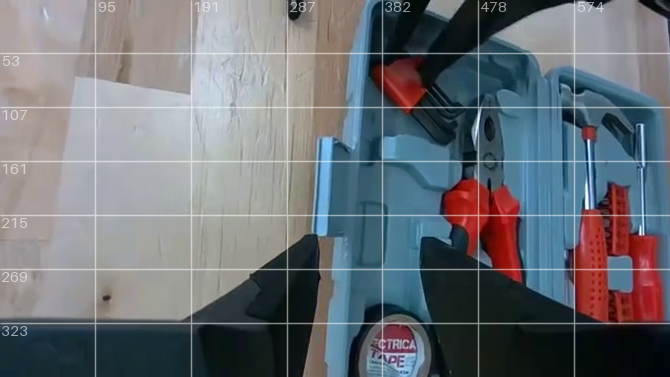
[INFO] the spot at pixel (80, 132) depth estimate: 14 cm
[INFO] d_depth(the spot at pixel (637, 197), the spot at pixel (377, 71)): 7 cm
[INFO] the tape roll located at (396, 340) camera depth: 16 cm
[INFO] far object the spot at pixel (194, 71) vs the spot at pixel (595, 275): The spot at pixel (595, 275)
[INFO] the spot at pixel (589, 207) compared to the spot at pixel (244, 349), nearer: The spot at pixel (244, 349)
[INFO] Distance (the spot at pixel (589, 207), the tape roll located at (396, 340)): 16 cm
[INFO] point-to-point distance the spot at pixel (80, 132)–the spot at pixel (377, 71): 14 cm
